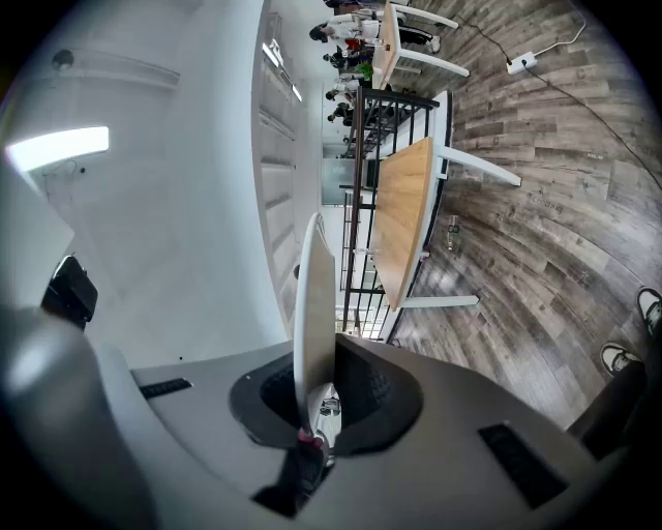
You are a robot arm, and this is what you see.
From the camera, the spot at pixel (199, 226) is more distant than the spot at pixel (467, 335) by 0.87m.
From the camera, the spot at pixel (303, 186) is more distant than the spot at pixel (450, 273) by 4.98m.
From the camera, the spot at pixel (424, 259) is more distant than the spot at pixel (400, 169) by 0.98m.
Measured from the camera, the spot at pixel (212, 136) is 1.26m away.
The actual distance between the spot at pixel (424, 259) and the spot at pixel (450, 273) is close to 0.54m.
